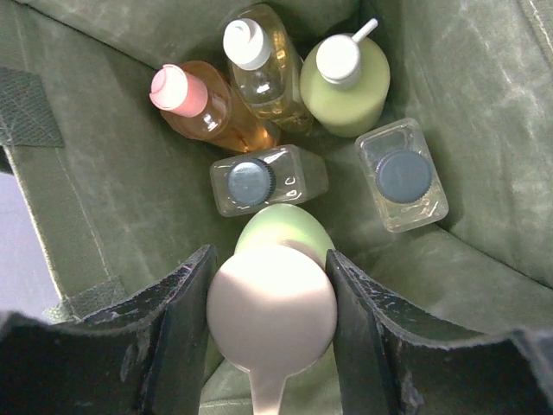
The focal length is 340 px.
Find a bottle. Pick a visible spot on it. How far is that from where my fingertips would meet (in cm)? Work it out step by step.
Where the fingertips would meet: pixel (278, 252), depth ≈ 14.9 cm
Bottle: pixel (344, 79), depth ≈ 24.3 cm
Forward = object depth - fingertip depth = 24.3 - 14.9 = 9.4 cm
Right of the fingertips ≈ 4.8 cm
Down from the fingertips ≈ -11.2 cm
Distance = √(forward² + right² + down²) = √(9.4² + 4.8² + (-11.2)²) = 15.4 cm
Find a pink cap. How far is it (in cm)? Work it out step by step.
Pixel: (179, 92)
Edge pixels: (153, 78), (204, 107)
Size in pixels = √((204 - 153)² + (107 - 78)²) = 59 px
True size ≈ 4.0 cm
Depth = focal length × true size / size in pixels = 340 × 4.0 / 59 = 23.1 cm
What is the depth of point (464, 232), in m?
0.256
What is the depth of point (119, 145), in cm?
21.6
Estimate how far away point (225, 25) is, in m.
0.279
